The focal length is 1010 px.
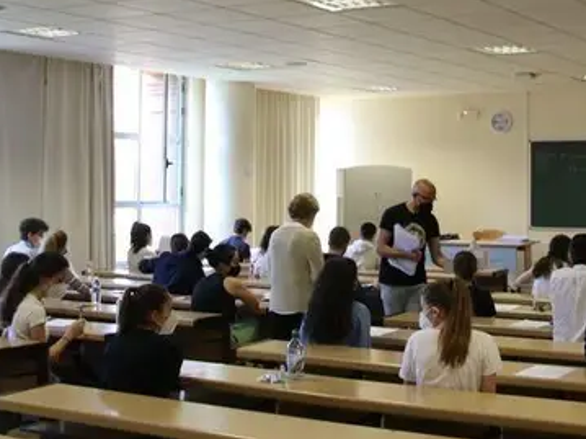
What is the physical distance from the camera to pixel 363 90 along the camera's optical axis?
1427 centimetres

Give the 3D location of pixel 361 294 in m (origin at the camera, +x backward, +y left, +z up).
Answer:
(-6.51, -0.44, -0.47)

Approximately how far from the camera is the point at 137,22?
334 inches

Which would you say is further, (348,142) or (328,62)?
(348,142)

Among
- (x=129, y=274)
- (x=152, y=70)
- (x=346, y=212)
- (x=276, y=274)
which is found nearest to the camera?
(x=276, y=274)

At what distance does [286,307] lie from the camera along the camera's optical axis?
6747 mm

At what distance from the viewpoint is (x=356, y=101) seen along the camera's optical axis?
15710 millimetres

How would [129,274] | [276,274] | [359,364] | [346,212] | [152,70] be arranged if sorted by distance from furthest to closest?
1. [346,212]
2. [152,70]
3. [129,274]
4. [276,274]
5. [359,364]

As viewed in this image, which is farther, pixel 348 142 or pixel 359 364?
pixel 348 142

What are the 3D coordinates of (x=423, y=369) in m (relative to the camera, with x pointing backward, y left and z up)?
(-4.13, -0.53, -0.60)

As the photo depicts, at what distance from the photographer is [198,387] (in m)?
4.43

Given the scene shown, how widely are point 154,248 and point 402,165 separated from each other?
175 inches

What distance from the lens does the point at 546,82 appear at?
507 inches

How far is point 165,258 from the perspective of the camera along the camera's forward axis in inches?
313

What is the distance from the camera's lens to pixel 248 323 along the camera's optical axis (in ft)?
23.4

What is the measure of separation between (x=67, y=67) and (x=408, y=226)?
5.91 meters

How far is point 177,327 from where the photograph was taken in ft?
21.8

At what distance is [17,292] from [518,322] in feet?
10.2

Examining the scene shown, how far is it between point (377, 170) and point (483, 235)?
218 cm

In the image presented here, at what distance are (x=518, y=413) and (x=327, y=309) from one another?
183 cm

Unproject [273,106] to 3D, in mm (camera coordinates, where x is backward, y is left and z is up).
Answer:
(-14428, 280, 1617)

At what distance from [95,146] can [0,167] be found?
1368 millimetres
